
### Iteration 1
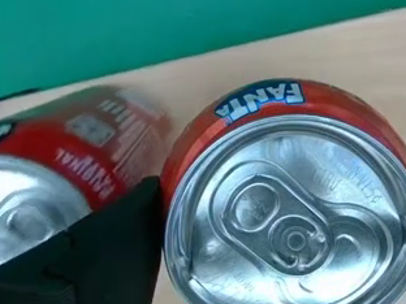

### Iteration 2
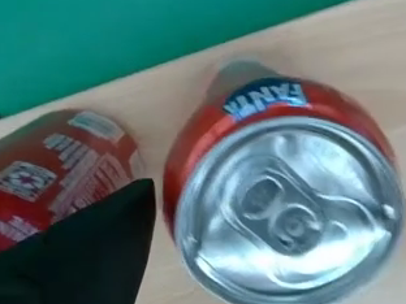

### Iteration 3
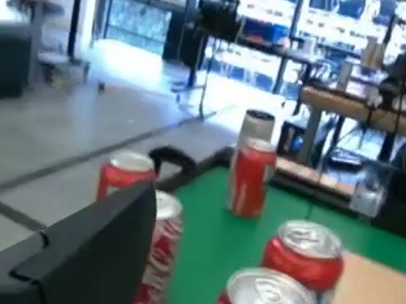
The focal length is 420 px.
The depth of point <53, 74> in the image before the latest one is 24.7cm.
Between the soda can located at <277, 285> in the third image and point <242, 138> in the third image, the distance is 45.9cm.
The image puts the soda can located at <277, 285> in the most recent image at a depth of 27.0cm.
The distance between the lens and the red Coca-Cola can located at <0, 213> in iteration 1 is 10.8cm.
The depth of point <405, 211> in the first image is 7.9cm.
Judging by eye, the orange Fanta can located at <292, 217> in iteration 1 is 8.0cm from the camera.
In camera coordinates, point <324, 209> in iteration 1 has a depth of 7.9cm.
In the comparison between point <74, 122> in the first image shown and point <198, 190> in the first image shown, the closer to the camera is point <198, 190> in the first image shown.
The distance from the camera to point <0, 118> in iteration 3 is 315.9cm.
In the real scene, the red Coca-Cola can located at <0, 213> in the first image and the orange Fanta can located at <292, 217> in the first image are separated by 7.1cm, point to point.
